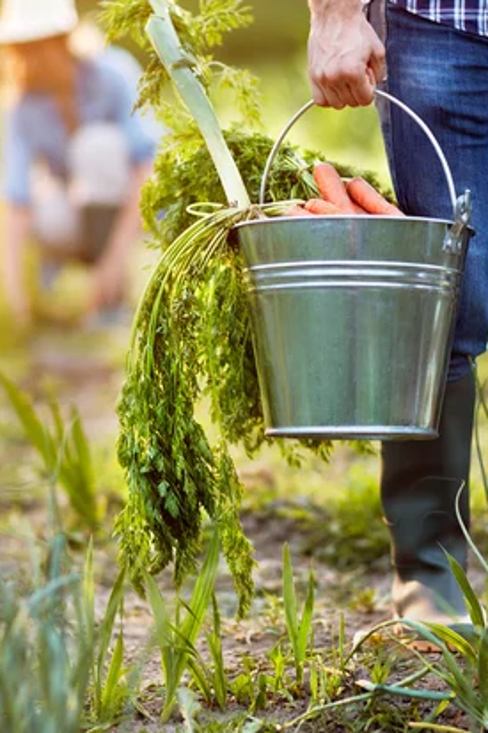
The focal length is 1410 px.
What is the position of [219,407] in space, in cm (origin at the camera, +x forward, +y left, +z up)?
(223, 4, -6)

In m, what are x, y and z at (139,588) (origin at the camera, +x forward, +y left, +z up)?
(2.09, 0.15, -0.33)

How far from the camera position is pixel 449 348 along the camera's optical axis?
2.05 meters

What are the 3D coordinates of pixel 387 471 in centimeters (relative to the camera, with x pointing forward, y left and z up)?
(239, -24, -18)

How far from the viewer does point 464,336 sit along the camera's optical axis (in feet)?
7.47

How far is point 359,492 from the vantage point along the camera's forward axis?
3.34m

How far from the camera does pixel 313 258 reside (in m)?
1.92

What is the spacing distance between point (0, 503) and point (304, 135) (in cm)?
515

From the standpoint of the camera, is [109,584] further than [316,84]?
Yes

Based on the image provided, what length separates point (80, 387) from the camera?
5222 millimetres

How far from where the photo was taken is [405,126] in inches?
87.5

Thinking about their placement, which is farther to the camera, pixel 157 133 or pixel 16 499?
pixel 157 133

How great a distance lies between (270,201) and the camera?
2.35 metres

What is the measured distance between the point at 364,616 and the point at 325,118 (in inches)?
250

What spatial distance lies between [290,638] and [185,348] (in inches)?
19.5

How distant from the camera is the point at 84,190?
6.02 m

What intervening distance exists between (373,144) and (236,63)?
9502 mm

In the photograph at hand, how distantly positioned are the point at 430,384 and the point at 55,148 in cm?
437

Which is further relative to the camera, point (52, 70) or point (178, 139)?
point (52, 70)

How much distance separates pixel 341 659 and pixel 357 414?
0.42m

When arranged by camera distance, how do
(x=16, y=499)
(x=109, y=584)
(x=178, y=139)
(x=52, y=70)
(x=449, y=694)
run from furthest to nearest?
(x=52, y=70)
(x=16, y=499)
(x=109, y=584)
(x=178, y=139)
(x=449, y=694)

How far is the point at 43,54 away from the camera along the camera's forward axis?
5.69 m

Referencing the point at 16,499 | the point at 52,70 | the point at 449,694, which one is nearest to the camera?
the point at 449,694
